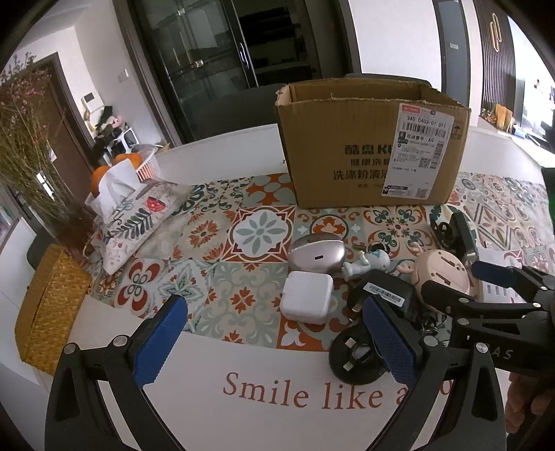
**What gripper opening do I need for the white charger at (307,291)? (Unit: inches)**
roughly 1.7 in

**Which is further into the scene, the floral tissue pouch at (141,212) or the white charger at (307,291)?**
The floral tissue pouch is further away.

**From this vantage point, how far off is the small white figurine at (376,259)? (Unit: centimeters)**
About 19.2 cm.

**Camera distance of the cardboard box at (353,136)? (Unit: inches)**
I'd estimate 7.7 in.

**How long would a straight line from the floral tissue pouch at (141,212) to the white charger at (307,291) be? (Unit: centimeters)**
My estimate is 30.8 cm.

